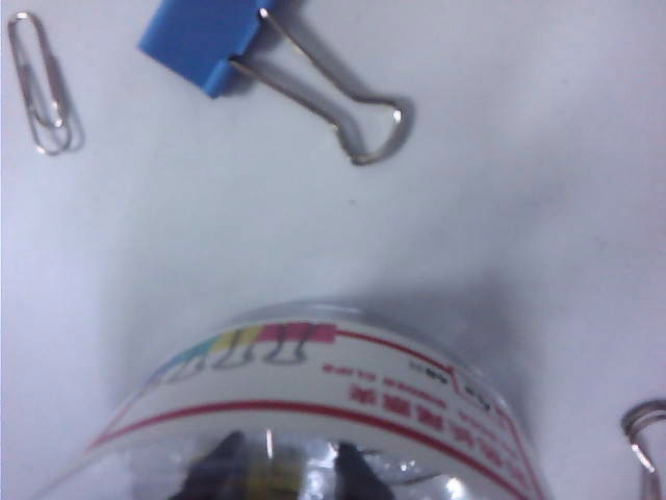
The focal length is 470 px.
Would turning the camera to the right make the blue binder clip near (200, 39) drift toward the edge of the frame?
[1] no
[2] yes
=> [2] yes
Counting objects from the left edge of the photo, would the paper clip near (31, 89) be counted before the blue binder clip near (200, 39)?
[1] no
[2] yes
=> [2] yes
